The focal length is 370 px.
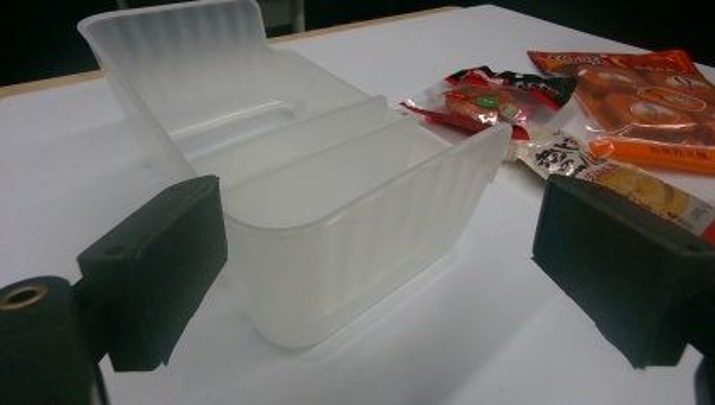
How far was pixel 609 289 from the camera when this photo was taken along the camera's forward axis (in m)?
0.072

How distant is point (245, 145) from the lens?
18.7 centimetres

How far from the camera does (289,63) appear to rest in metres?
0.303

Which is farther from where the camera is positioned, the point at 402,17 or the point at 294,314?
the point at 402,17

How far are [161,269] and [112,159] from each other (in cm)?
25.7

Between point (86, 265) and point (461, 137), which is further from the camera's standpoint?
point (461, 137)

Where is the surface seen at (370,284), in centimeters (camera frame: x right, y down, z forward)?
(0.6, 3.6, 16.1)

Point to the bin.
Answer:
(338, 203)

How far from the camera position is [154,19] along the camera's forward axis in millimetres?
242

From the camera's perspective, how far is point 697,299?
0.060 meters

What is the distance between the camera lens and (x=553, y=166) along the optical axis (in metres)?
0.267

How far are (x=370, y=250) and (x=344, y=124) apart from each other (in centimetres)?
10.3

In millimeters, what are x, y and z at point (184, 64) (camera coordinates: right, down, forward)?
(-126, -101, 266)

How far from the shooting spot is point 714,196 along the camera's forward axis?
0.272m

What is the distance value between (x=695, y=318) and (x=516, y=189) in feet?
0.713

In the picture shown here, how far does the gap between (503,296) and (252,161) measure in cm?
15.3

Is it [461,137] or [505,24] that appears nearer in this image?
[461,137]

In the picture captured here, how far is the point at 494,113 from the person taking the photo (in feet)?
0.989
